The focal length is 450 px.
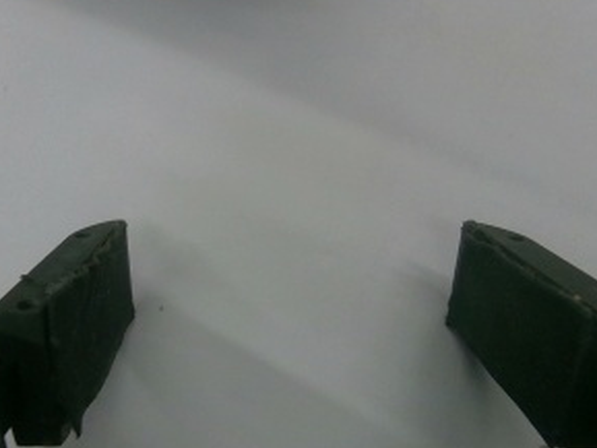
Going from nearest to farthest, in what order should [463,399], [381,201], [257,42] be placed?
[463,399] < [381,201] < [257,42]

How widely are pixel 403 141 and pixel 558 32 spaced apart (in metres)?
0.08

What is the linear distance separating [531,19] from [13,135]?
0.18 metres

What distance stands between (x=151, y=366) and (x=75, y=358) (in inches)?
1.36

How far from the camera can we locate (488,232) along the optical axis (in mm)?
90

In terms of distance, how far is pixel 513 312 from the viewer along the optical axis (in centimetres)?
7.9

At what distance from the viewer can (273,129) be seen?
0.432 ft

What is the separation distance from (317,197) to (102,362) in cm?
6.9

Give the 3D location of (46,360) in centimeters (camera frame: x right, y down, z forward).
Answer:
(-3.5, 1.9, 5.9)

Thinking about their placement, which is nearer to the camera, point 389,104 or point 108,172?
point 108,172

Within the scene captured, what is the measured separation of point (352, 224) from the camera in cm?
12.0

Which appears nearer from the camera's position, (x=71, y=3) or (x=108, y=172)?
(x=108, y=172)

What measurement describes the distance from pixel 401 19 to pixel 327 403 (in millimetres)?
129

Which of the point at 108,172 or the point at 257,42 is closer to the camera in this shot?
the point at 108,172

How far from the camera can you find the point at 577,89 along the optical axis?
0.15 meters

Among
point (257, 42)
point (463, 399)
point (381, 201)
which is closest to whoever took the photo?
point (463, 399)

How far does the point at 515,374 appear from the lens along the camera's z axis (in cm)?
7.9

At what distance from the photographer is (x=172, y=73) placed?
13.9 centimetres

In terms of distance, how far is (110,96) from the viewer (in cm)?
13.2

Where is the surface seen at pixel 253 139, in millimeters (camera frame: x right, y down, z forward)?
(-13, -25, 130)

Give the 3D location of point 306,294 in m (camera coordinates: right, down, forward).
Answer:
(0.002, 0.017, 0.110)

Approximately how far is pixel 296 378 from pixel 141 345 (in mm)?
36

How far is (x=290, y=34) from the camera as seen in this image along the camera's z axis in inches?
5.98
